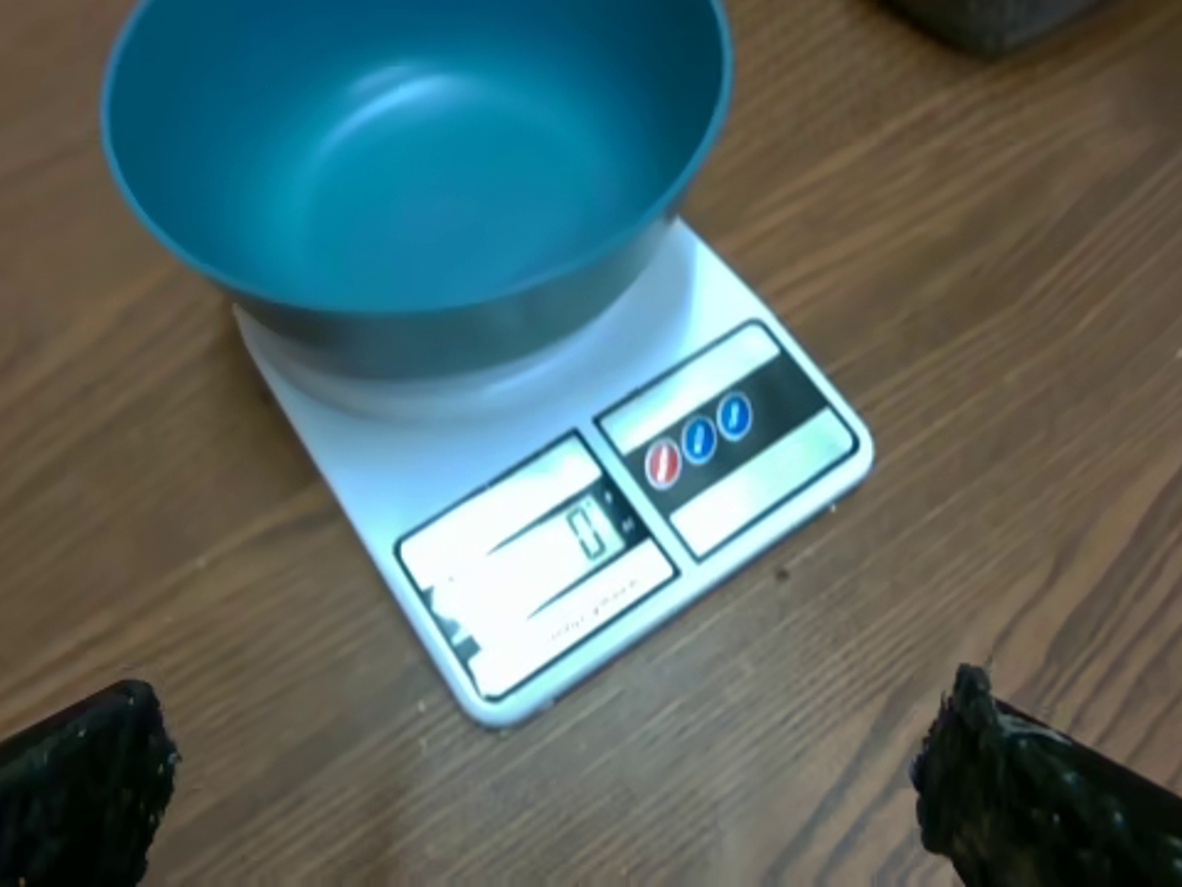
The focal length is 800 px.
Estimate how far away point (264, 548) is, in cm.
26.2
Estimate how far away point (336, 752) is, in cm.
23.4
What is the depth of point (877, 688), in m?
0.237
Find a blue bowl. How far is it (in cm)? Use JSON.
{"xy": [407, 161], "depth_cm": 28.1}
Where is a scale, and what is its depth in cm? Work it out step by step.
Pixel: (567, 481)
Endpoints: (358, 530), (749, 289)
Size in pixels = √((749 - 358)² + (530 - 289)²) = 459 px
Physical size ≈ 15.0 cm
Distance from the camera = focal length × physical size / size in pixels = 800 × 15.0 / 459 = 26.1 cm
